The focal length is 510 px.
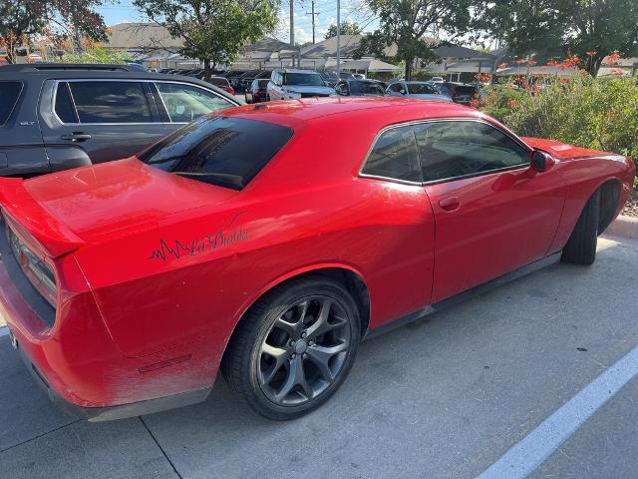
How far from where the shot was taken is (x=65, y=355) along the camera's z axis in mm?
1954

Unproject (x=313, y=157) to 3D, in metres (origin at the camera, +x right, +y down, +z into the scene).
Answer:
(-0.03, -0.43, 2.66)

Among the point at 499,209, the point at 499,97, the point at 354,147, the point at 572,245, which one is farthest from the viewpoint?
the point at 499,97

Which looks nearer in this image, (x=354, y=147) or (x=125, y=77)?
(x=354, y=147)

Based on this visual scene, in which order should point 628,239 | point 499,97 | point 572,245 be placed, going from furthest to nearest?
point 499,97 → point 628,239 → point 572,245

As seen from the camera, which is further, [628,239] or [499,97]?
[499,97]

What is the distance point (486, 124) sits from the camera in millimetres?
3520

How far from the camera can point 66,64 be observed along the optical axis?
5.44 meters

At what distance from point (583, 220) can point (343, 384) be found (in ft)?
8.85

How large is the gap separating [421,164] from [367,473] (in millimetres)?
1722

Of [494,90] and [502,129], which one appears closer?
[502,129]

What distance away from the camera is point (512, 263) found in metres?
3.65

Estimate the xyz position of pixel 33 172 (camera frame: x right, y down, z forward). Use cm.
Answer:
(-271, -64, 480)

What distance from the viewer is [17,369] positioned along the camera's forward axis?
3.10 meters

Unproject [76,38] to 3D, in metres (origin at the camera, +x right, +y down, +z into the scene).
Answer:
(-7.53, -6.23, 15.69)

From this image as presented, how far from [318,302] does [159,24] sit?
2225cm

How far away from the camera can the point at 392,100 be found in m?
3.38

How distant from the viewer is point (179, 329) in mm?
2121

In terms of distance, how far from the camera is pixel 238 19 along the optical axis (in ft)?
65.2

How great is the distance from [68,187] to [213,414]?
1.47 m

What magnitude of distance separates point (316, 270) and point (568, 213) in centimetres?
245

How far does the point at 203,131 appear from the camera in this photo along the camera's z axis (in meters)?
3.28

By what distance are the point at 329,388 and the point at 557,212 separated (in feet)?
7.55
